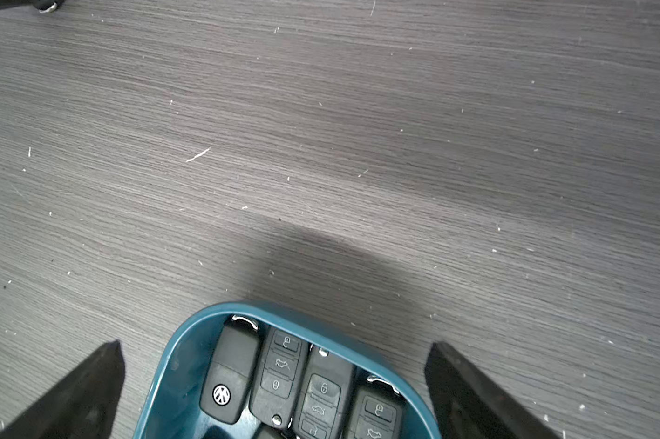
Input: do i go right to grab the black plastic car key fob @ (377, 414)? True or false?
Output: True
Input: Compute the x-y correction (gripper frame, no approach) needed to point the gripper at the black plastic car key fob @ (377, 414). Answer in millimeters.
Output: Right 57 mm / down 122 mm
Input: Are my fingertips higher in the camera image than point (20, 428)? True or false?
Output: True
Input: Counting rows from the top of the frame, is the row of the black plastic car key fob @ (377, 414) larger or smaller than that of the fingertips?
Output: Larger
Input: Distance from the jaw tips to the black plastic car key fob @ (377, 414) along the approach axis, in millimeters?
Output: 51 mm
